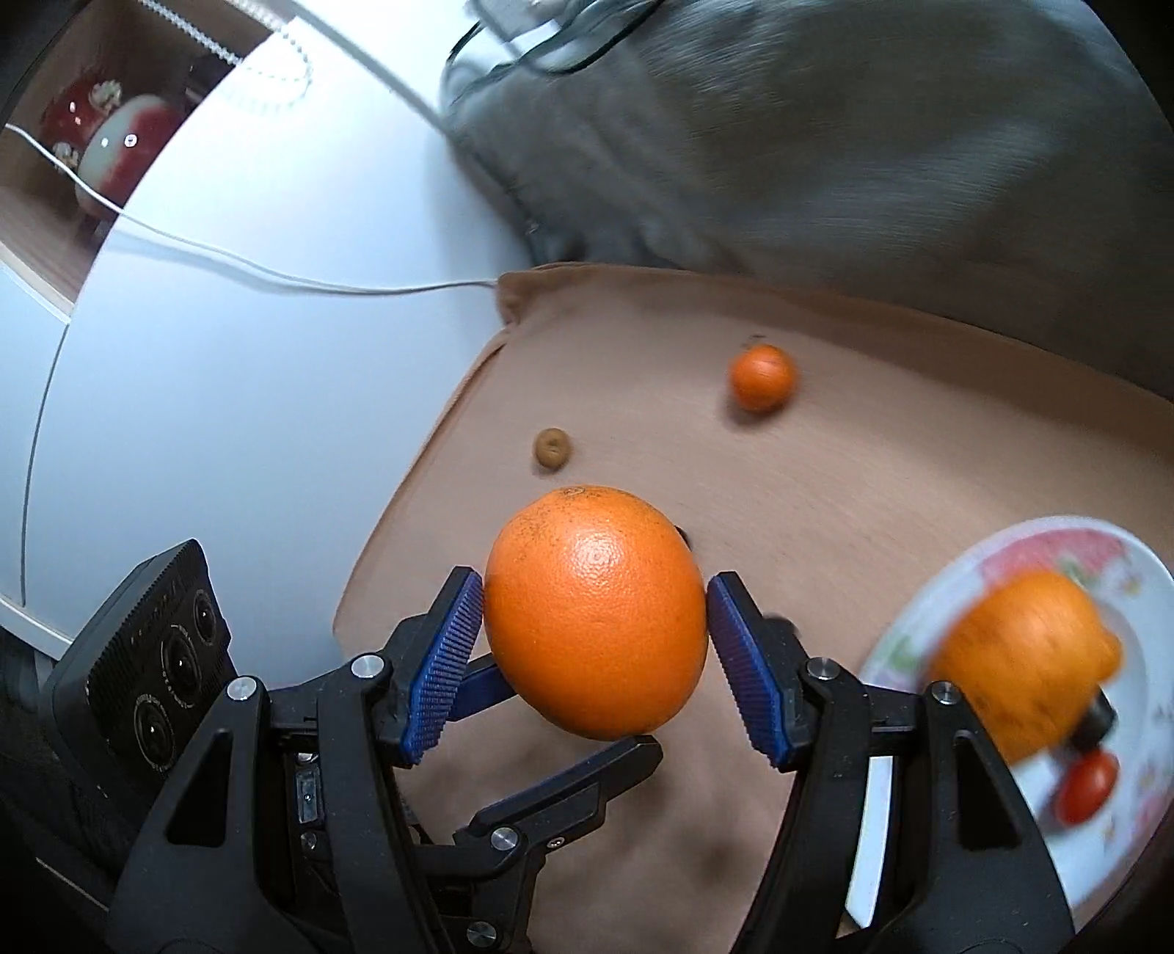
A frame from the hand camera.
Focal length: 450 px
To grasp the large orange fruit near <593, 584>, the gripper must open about 0.06 m.
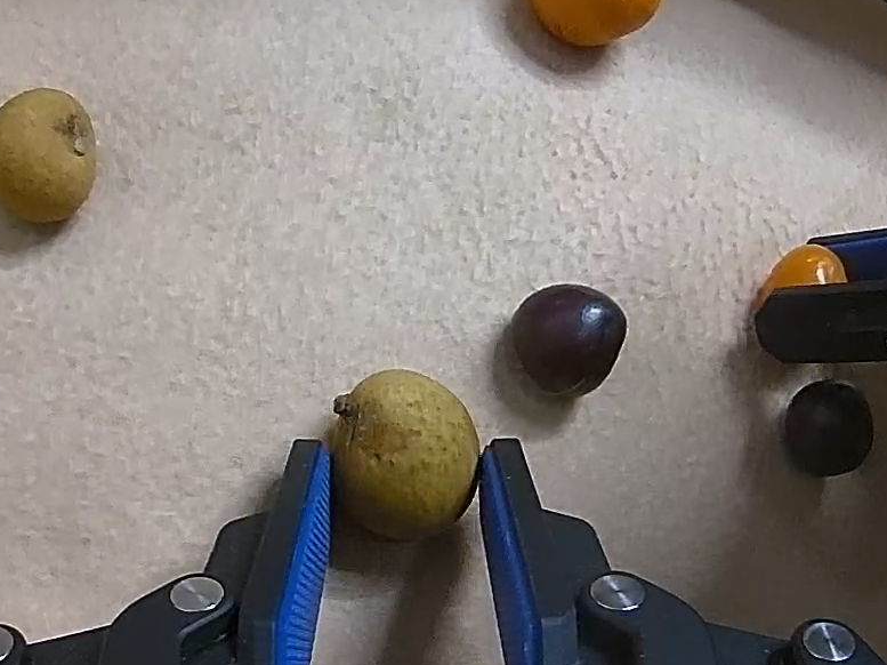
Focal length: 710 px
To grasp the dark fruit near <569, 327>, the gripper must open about 0.02 m.
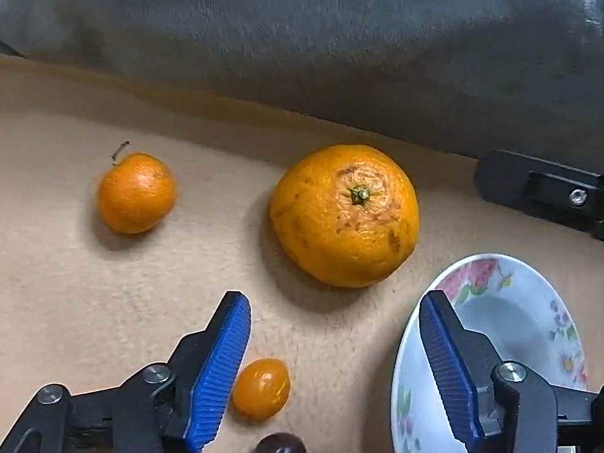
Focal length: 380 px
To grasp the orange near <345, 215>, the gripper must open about 0.07 m.
